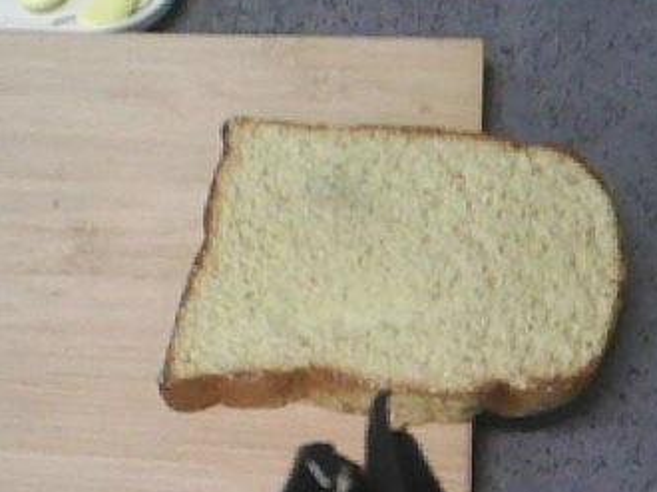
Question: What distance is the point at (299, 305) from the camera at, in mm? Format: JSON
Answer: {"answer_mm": 315}

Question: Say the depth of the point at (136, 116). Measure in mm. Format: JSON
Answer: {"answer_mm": 394}

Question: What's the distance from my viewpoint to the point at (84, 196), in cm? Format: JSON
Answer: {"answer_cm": 37.2}

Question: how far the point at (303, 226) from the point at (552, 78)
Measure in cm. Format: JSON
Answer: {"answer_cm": 14.3}

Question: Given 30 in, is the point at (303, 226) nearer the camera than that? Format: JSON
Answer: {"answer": true}

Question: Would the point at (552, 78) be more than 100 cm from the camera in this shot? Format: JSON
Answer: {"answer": false}

